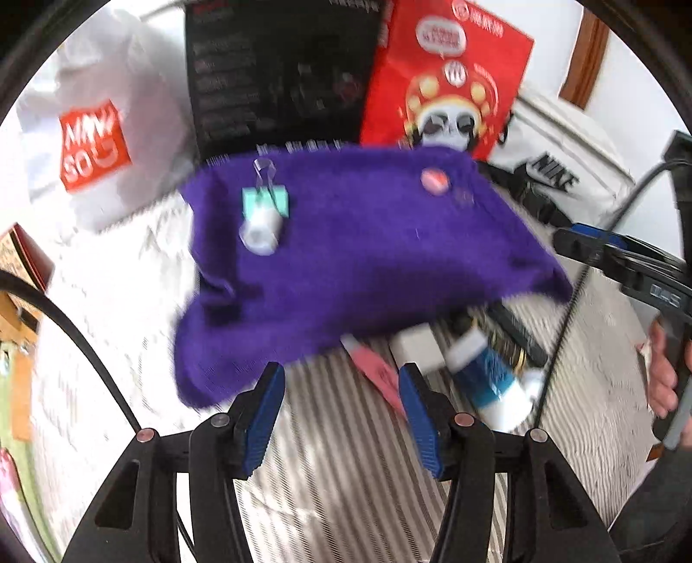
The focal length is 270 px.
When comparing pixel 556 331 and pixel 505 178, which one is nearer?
pixel 556 331

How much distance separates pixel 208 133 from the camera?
0.752 ft

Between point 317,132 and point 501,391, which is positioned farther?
point 317,132

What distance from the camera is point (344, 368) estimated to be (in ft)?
0.58

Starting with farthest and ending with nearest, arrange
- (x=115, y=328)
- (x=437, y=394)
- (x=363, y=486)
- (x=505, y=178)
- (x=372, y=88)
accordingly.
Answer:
(x=505, y=178) > (x=372, y=88) > (x=115, y=328) > (x=363, y=486) > (x=437, y=394)

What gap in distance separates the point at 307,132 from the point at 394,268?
8.01 inches

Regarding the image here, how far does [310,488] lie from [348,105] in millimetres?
368

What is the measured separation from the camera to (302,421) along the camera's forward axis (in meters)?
0.15

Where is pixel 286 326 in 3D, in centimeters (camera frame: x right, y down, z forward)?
(-3.1, 1.5, 14.6)

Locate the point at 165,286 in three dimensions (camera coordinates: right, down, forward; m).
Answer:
(-0.149, -0.012, 0.190)

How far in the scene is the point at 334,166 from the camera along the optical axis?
269mm

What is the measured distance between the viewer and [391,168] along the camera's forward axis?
0.949 ft

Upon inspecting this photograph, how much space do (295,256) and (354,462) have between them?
0.526 feet

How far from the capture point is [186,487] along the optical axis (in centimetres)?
11.6

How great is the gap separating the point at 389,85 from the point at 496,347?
0.30m

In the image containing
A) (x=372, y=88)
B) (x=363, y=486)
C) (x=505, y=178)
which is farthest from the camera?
(x=505, y=178)

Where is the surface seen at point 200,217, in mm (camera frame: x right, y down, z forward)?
(-115, -68, 186)

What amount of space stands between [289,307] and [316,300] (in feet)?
0.07

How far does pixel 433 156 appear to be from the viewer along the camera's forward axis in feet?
0.96

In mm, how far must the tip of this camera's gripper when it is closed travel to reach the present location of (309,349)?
34

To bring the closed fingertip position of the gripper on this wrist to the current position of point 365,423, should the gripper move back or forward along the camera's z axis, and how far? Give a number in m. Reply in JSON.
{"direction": "forward", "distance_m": 0.026}

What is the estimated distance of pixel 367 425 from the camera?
0.16 metres

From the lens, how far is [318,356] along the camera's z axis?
0.581 feet

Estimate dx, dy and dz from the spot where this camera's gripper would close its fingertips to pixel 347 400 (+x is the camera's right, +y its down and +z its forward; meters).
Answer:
(0.004, 0.030, 0.033)

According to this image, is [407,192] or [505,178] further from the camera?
[505,178]

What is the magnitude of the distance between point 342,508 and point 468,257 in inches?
9.50

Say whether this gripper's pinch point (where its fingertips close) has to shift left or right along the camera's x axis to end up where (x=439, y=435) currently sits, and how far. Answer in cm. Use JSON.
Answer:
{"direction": "right", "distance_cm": 3.0}
